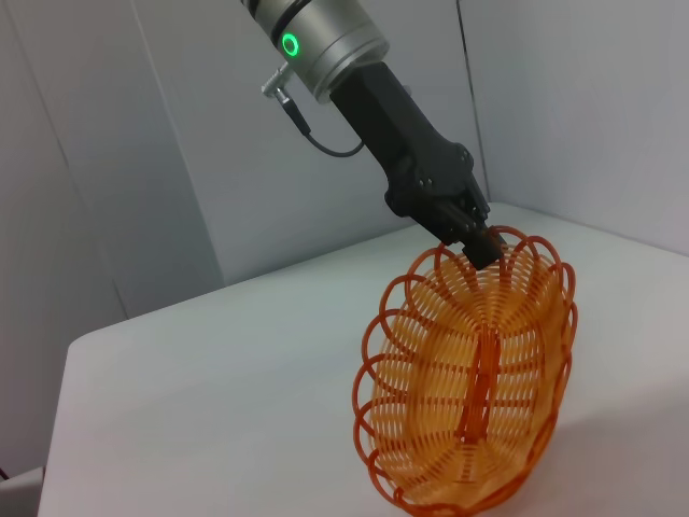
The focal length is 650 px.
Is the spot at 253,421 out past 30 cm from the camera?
yep
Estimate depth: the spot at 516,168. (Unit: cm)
The spot at 516,168 sits about 84.7 cm away.
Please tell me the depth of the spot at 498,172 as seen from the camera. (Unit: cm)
The camera is 89.3 cm from the spot at 498,172.
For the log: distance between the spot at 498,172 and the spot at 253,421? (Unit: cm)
About 52.8 cm, straight-line.
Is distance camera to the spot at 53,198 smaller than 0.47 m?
nope
